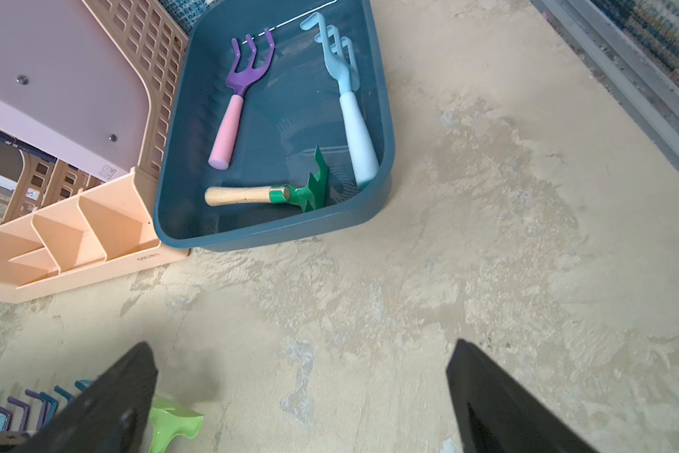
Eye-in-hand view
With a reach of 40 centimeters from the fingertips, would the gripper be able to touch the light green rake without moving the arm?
Yep.

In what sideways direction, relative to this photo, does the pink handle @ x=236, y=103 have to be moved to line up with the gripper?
Right.

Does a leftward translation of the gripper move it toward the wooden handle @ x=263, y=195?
Yep.

